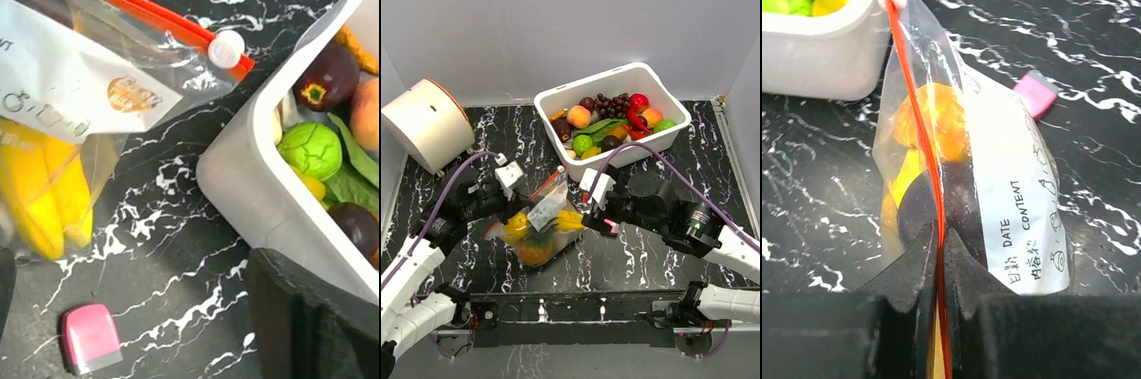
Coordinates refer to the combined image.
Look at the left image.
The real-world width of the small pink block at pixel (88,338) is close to 0.047 meters.
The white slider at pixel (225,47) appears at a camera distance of 0.222 meters.
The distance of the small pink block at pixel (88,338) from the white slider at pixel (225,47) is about 0.258 meters.
